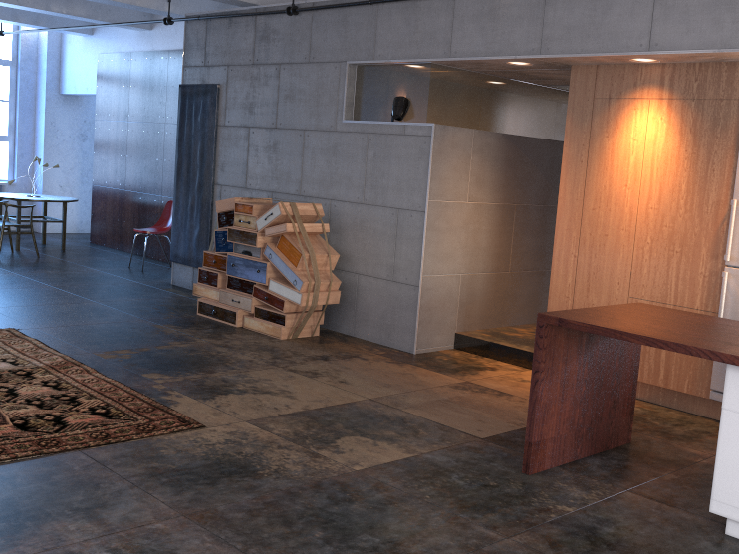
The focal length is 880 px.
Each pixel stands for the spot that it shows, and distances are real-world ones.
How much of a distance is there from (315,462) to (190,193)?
6.47 meters

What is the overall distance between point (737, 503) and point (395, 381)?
3308 millimetres

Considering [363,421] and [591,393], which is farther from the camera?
[363,421]

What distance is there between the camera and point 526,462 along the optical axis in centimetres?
516

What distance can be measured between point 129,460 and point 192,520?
2.96 ft

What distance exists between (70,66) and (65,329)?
8.89 meters

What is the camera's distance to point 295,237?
8610 mm

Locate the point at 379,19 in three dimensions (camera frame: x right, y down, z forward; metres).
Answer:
(0.10, -2.48, 8.46)

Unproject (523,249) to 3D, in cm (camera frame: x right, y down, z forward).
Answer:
(161, -29, 916)

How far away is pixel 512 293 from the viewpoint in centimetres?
914

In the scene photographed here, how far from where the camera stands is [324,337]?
876 cm

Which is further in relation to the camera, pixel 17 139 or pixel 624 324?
pixel 17 139

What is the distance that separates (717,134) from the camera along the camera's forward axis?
649cm

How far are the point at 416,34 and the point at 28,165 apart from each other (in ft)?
34.6

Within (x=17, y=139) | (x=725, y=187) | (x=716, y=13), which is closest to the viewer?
(x=716, y=13)

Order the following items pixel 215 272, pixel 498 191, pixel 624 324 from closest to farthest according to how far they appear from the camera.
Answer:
pixel 624 324 → pixel 498 191 → pixel 215 272

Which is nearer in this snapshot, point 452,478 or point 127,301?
point 452,478

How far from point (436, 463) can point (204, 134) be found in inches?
259

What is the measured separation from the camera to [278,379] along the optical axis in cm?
700

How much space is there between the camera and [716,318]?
211 inches

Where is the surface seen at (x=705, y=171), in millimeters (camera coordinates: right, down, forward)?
(2569, -804, 6572)

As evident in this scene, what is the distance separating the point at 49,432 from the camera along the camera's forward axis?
5354 mm

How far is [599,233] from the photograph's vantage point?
23.9 ft
